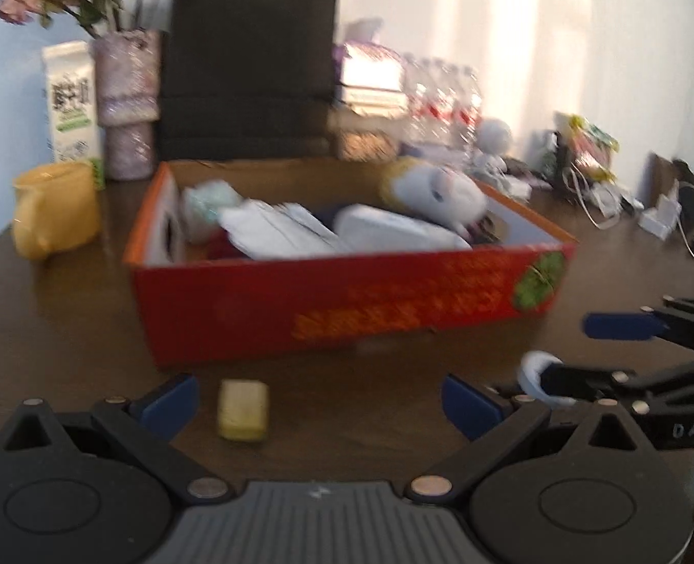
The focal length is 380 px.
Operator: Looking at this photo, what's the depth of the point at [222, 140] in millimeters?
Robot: 533 mm
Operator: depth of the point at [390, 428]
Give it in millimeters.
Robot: 196 mm
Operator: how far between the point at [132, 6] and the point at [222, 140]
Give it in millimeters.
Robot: 273 mm
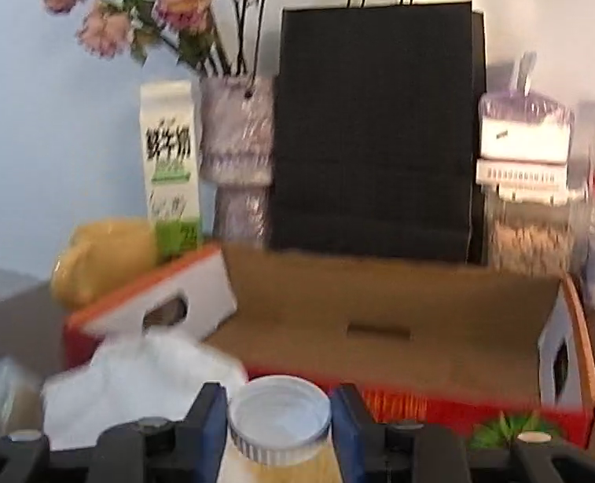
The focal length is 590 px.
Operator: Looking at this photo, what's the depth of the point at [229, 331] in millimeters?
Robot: 533 mm
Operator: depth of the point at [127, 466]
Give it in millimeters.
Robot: 79 mm
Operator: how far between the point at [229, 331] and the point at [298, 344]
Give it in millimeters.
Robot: 69 mm
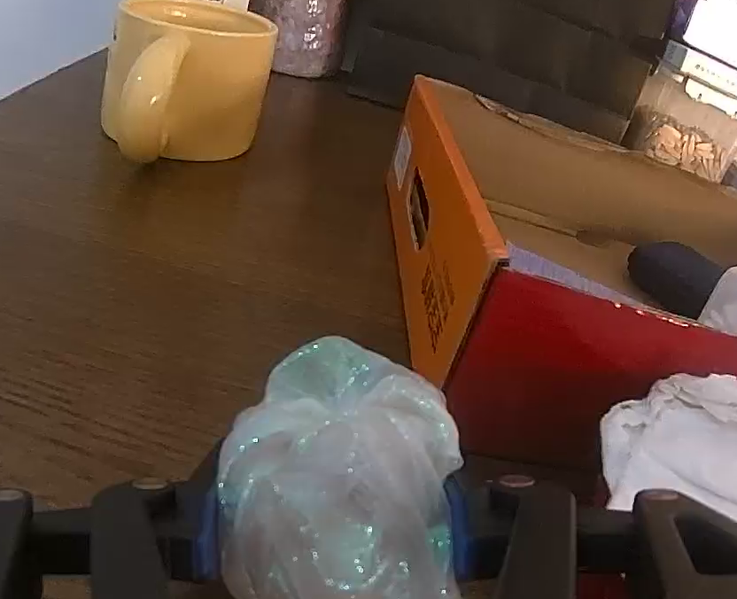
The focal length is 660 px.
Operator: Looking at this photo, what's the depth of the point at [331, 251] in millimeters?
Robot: 320 mm
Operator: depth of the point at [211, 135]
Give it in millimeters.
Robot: 356 mm
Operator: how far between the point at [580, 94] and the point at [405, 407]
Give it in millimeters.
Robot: 506 mm
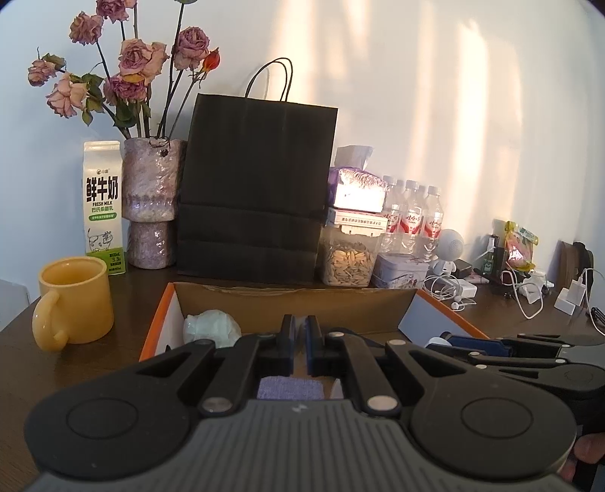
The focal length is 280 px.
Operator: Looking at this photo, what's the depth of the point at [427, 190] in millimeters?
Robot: 625 mm
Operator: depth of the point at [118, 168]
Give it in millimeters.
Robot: 385 mm
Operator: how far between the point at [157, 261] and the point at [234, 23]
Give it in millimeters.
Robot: 535 mm
